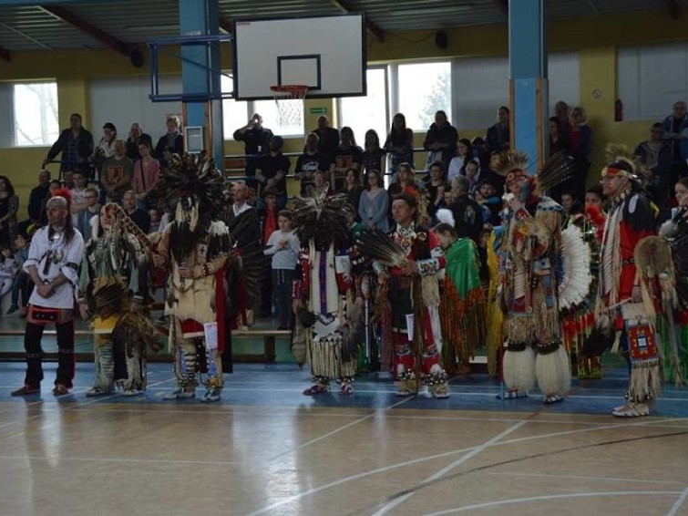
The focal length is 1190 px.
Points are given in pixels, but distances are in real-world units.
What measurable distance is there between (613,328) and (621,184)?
945 mm

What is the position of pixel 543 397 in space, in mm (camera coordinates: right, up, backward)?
(1423, -997, -8516)

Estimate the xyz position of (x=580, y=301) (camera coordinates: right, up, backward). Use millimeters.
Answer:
(1655, -302, -8346)

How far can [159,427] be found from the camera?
7.88 meters

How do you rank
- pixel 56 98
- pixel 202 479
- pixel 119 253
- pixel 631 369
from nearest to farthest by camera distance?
pixel 202 479 → pixel 631 369 → pixel 119 253 → pixel 56 98

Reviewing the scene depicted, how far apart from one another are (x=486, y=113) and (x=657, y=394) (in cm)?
1117

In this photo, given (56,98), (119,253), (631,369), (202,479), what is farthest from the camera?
(56,98)

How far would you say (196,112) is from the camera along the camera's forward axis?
43.9ft

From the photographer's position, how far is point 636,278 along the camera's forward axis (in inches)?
298

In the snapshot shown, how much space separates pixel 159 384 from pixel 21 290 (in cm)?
709

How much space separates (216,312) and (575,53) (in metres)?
10.5

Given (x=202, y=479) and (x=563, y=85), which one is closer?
(x=202, y=479)

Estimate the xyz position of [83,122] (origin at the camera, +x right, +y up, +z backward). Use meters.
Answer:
(-4.41, 2.29, -20.18)

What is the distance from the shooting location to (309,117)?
19.1m

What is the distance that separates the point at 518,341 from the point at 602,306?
0.65 metres

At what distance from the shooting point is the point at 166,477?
6342 millimetres

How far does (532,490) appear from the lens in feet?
19.1

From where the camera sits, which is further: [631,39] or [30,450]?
[631,39]

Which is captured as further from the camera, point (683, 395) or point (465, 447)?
point (683, 395)

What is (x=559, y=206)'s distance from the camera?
8.30 metres

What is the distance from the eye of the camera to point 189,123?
1338 cm

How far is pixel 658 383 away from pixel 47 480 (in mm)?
3819

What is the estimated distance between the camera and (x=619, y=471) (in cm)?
616
